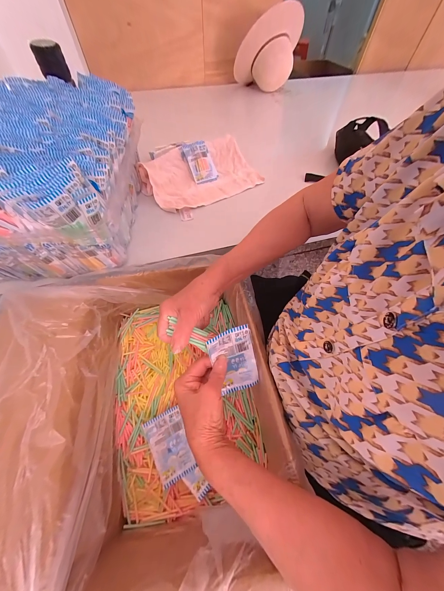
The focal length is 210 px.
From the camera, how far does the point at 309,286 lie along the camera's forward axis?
1.019 feet

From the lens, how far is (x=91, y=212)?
0.292 metres

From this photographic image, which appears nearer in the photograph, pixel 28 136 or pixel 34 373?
pixel 34 373

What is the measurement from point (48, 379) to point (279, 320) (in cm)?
32.0

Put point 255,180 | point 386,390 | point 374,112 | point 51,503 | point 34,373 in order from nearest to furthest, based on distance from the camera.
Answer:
point 386,390 < point 51,503 < point 34,373 < point 255,180 < point 374,112

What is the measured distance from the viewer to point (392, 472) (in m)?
0.165

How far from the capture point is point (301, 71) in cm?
134.2

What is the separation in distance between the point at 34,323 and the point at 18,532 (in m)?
0.213

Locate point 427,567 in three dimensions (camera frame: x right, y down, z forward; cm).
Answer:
(15.2, 20.2, 15.6)

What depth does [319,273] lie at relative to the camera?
0.288 meters

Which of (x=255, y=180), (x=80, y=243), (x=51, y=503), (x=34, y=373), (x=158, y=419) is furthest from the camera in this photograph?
(x=255, y=180)

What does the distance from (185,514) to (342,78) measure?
1989mm

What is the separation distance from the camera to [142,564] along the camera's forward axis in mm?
237

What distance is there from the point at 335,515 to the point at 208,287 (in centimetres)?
28.1

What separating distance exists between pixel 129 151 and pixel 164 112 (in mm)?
971

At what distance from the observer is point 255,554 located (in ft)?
0.722

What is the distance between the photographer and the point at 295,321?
1.061ft

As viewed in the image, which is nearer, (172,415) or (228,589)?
(228,589)

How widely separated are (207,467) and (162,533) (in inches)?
7.43

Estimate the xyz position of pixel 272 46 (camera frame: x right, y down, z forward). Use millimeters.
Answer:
(220, -1082, 911)

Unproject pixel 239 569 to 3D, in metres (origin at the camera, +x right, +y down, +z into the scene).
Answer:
(0.017, 0.273, 0.209)

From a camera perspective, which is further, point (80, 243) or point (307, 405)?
point (80, 243)

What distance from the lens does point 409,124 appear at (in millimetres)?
199
